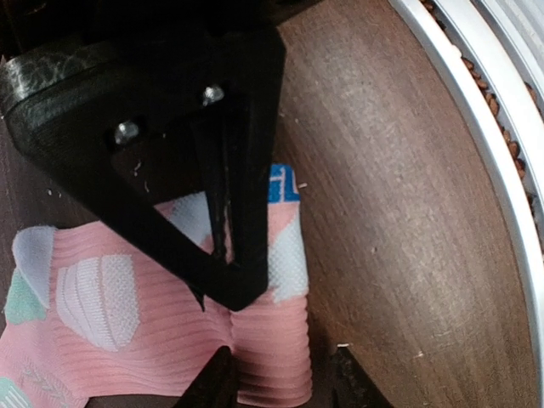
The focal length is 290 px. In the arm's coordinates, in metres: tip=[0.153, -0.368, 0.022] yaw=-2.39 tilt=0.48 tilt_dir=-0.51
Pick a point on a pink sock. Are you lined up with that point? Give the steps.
Pink sock: at (103, 323)
Spot straight below the gripper: (282, 360)
Error right in the image ≈ -0.077 m
Error up in the image ≈ 0.006 m
Image right, in the arm's axes = (cos(yaw), sin(yaw)) = (cos(-2.39), sin(-2.39)) = (-0.731, -0.683)
Image up, in the arm's axes = (-sin(yaw), cos(yaw)) = (0.683, -0.731)
Move = error right · image right + error up · image up = -0.077 · (-0.731, -0.683) + 0.006 · (0.683, -0.731) = (0.060, 0.048) m
Goal = tip + move = (0.153, -0.368) + (0.060, 0.048) = (0.213, -0.320) m
Length of the move = √(0.060² + 0.048²) = 0.077 m
Lined up (within 0.02 m)? 0.077 ≥ 0.02, so no
